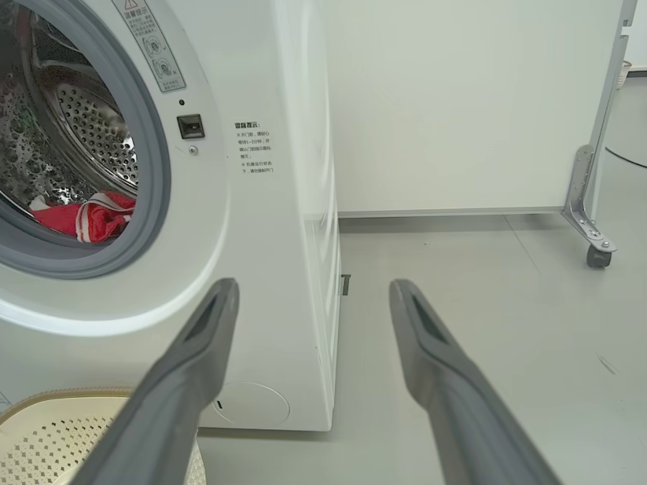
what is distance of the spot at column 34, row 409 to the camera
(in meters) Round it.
0.47 meters
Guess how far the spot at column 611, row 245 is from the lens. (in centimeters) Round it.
87 centimeters
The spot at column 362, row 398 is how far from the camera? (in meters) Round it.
0.62 meters
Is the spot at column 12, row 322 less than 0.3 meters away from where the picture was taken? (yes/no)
no
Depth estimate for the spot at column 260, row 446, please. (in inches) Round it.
22 inches
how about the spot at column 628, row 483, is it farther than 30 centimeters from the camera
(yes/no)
yes
